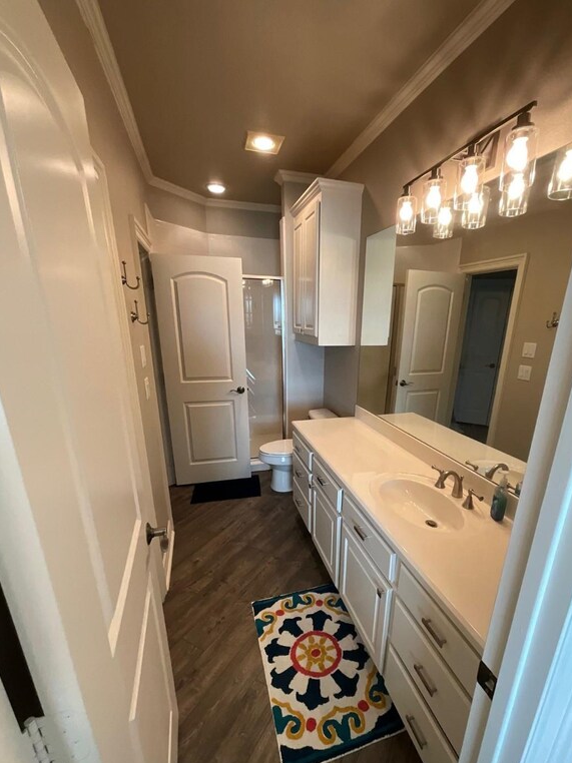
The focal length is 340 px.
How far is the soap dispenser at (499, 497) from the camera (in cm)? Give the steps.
Endpoints: (504, 477), (495, 522)
True span ≈ 17.2 cm
Span in pixels = √((504 − 495)² + (522 − 477)²) = 46 px
Depth = focal length × true span / span in pixels = 340 × 17.2 / 46 = 127.1 cm
